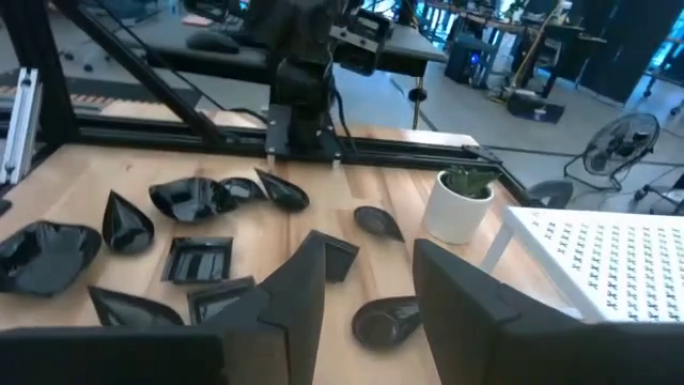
**If a spotlight crossed the photo starting at the right edge, would it light the green plant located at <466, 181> after or before lighting the centre?**
before

**Relative to the gripper, which way, left or right in the camera view, is the green plant's sideways misalignment?**
right

**If the black plate located at <48, 251> were nudged toward the picture's centre line, which way would it travel, right or left?**
right

